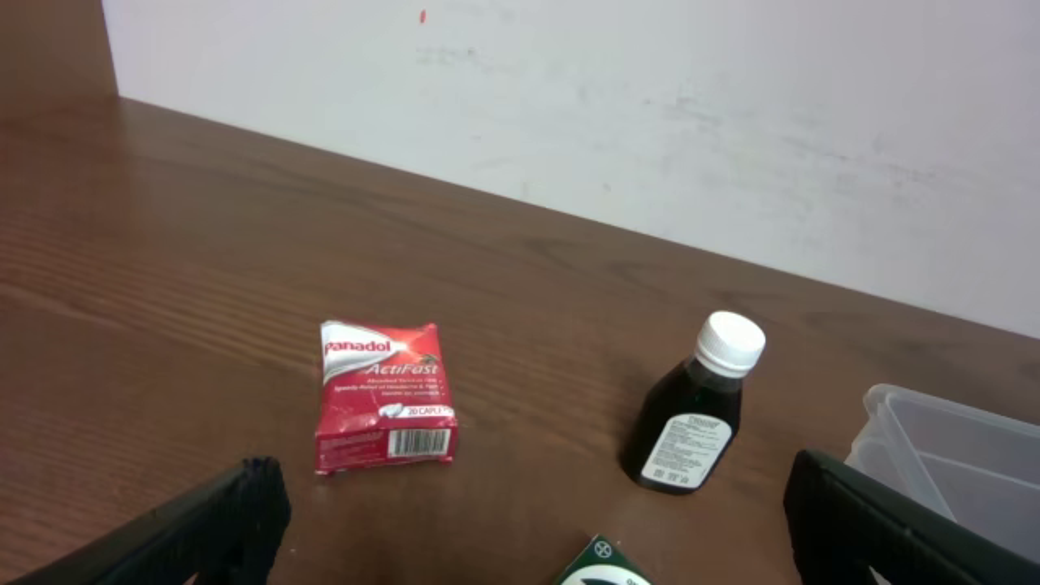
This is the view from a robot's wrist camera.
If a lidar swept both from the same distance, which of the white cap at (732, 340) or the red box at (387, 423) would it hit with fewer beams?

the white cap

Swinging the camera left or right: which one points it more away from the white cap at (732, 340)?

left

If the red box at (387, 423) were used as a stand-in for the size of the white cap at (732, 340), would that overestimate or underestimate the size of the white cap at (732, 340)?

overestimate

